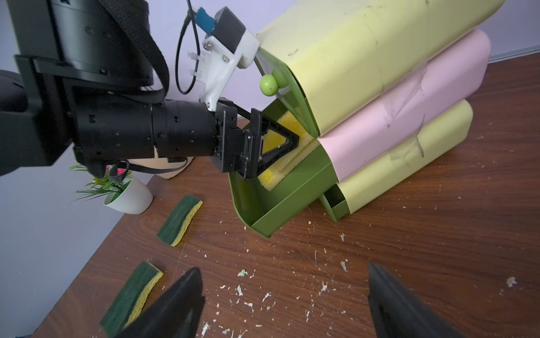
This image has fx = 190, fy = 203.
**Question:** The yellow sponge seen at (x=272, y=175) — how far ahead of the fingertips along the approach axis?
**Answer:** around 19.8 centimetres

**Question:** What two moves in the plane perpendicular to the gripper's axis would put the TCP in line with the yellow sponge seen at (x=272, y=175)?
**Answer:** 0.4 centimetres left, 5.5 centimetres down

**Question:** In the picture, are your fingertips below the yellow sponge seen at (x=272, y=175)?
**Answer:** yes

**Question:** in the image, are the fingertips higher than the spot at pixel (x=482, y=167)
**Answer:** no

